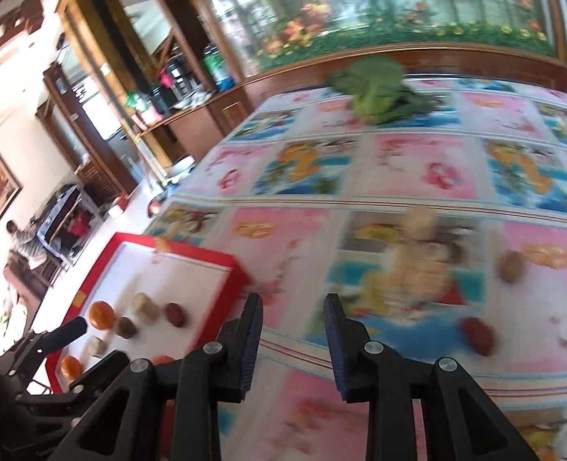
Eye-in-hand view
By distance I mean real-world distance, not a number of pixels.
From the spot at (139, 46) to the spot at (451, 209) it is 236 centimetres.
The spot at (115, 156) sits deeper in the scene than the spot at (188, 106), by 157 centimetres.
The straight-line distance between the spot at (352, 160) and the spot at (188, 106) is 137 centimetres.
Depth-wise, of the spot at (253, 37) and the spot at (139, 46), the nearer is the spot at (253, 37).
